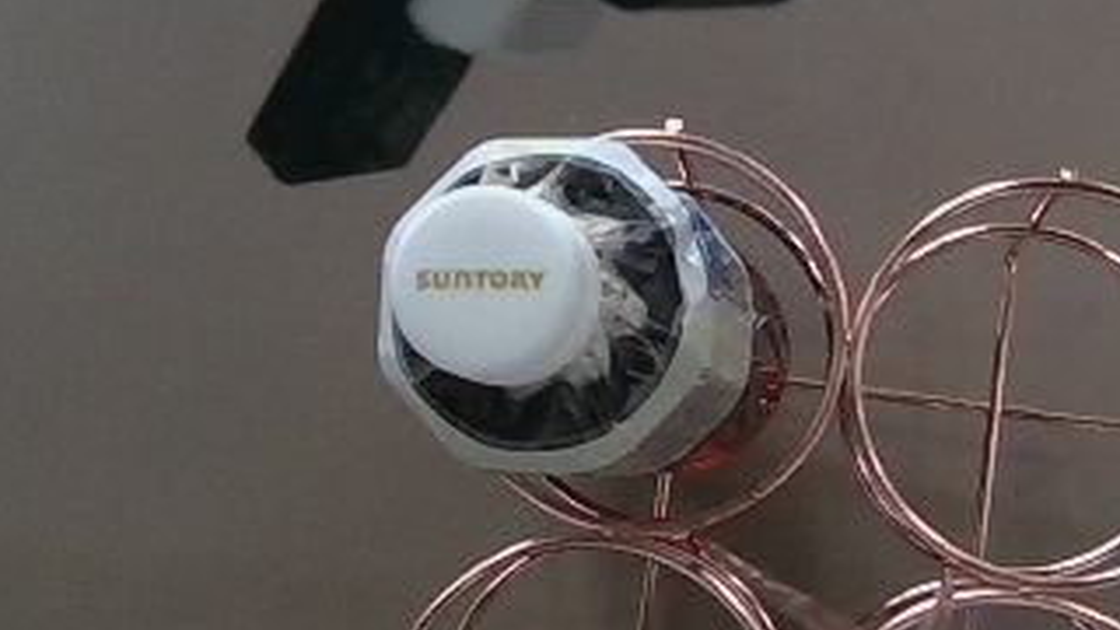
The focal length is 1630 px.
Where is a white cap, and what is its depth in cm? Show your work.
Pixel: (488, 271)
Edge pixels: (387, 276), (596, 297)
Apparent size = √((596 − 387)² + (297 − 276)²) = 210 px
Actual size ≈ 3.3 cm
Distance from the camera = focal length × actual size / apparent size = 1630 × 3.3 / 210 = 25.6 cm
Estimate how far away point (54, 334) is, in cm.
46.5
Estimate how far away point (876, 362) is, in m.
0.471
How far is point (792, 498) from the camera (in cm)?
46.3
